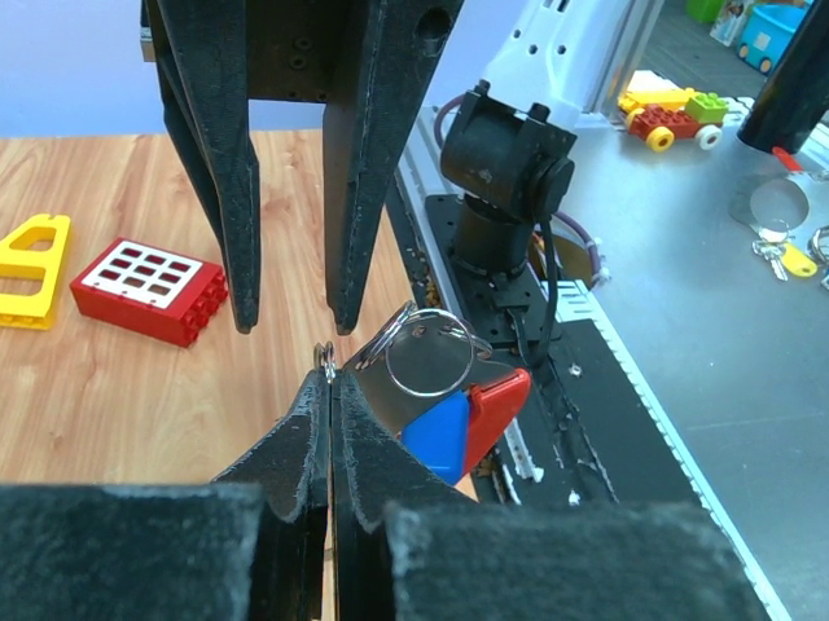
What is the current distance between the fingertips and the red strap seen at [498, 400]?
That's about 5.6cm.

